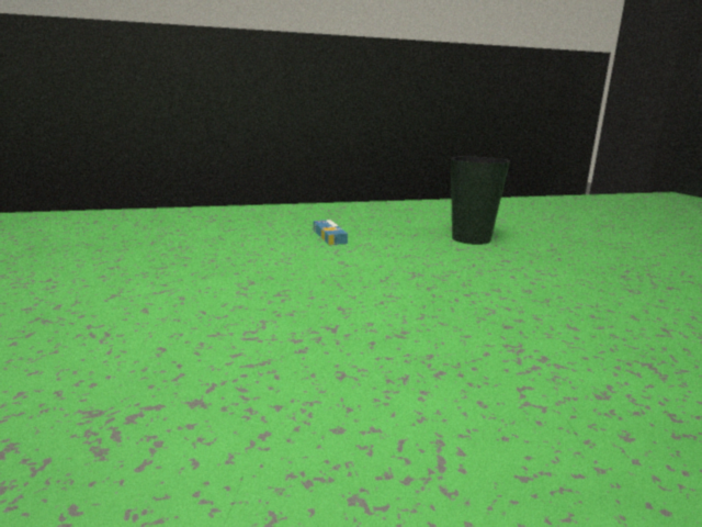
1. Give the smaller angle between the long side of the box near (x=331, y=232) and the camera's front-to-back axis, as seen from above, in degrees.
20
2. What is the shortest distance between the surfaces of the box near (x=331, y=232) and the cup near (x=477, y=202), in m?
0.145
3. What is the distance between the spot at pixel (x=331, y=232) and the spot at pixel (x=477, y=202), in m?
0.189
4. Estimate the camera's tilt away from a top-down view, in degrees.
72
